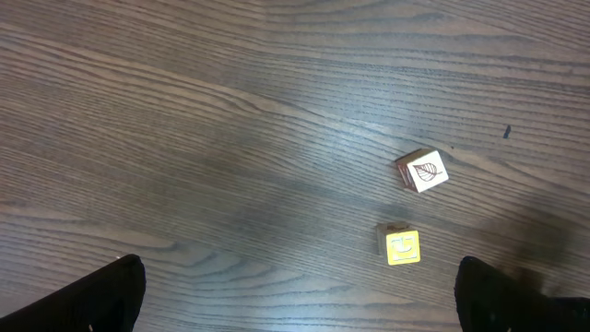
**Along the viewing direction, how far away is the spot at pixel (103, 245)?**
About 298 mm

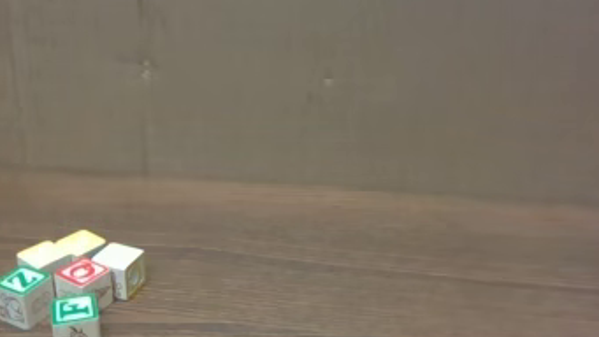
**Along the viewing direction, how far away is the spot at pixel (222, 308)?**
About 423 mm

